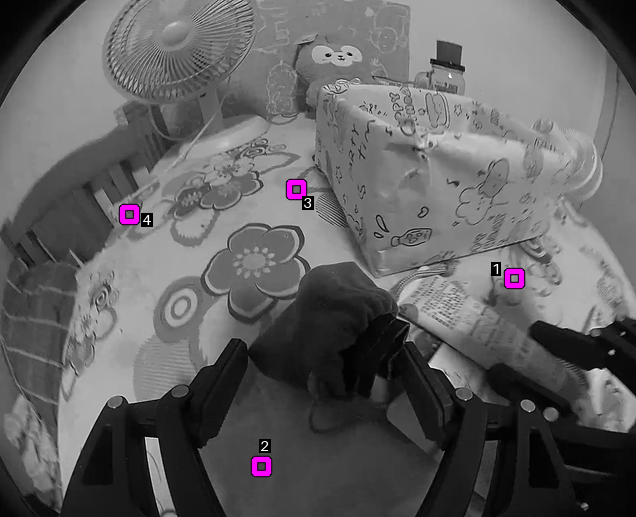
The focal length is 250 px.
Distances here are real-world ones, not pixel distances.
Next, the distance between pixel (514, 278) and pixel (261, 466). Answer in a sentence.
It comes to 22 centimetres.
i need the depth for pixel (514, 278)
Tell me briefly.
15 centimetres from the camera.
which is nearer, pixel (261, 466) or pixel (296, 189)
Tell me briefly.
Going with pixel (261, 466).
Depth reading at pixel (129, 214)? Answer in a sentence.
Pixel (129, 214) sits about 25 centimetres away.
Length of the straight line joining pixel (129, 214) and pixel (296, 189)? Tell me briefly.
Roughly 24 centimetres in a straight line.
